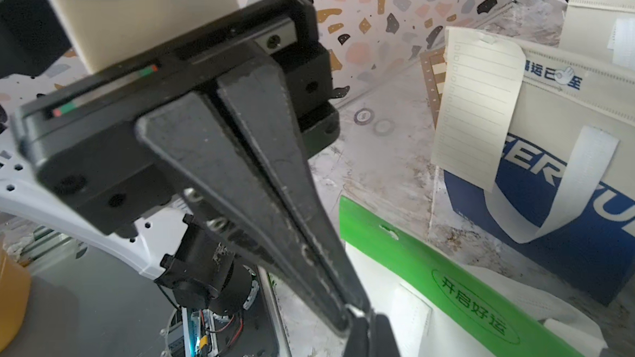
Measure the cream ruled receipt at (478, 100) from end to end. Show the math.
Physical span ≈ 13.5 cm
Endpoints: (469, 181), (487, 33)
Span in pixels = √((487 - 469)² + (181 - 33)²) = 149 px
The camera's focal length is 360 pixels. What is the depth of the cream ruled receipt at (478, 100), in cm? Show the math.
Distance from the camera = focal length · physical span / span in pixels = 360 · 13.5 / 149 = 32.6 cm
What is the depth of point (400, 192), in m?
0.555
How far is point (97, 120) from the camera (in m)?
0.103
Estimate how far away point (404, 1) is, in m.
0.758
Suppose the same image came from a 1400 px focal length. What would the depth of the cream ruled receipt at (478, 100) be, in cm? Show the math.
Distance from the camera = focal length · physical span / span in pixels = 1400 · 13.5 / 149 = 126.8 cm
